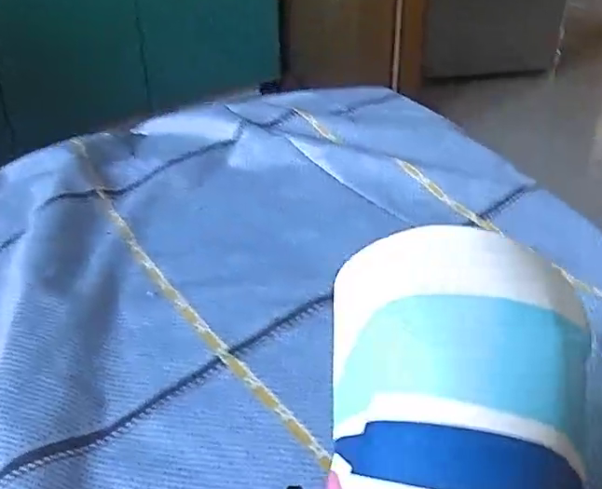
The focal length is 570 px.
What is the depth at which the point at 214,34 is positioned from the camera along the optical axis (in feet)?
5.399

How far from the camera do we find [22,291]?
261 mm

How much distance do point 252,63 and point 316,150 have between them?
4.891 feet

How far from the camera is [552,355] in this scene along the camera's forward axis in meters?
0.089

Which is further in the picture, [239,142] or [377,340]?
[239,142]

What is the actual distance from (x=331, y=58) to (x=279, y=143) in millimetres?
1213

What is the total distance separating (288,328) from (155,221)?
120 millimetres

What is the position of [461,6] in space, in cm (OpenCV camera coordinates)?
(48.5, -80.2, 171.8)

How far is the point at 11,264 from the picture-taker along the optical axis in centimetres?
28.6

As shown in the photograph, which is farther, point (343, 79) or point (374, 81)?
point (343, 79)

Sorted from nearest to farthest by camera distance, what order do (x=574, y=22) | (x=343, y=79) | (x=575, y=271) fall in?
(x=575, y=271), (x=343, y=79), (x=574, y=22)

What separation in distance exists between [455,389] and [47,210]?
0.963 feet

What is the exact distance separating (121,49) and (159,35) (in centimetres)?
11.6

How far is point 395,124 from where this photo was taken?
401mm

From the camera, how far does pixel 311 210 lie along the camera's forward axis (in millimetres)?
317

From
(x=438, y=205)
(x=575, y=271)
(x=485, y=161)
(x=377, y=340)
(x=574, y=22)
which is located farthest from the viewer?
(x=574, y=22)

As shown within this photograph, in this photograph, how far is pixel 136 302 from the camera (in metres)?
0.264

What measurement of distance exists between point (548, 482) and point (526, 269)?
4.1cm

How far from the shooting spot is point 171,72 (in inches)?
65.02

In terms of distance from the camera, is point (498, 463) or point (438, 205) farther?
point (438, 205)

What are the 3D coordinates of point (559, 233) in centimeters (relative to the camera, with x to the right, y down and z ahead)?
(14.0, -1.0, 29.2)

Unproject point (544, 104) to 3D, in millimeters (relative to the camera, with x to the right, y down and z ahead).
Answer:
(799, -506, 1793)

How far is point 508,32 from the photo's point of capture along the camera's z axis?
1846 mm
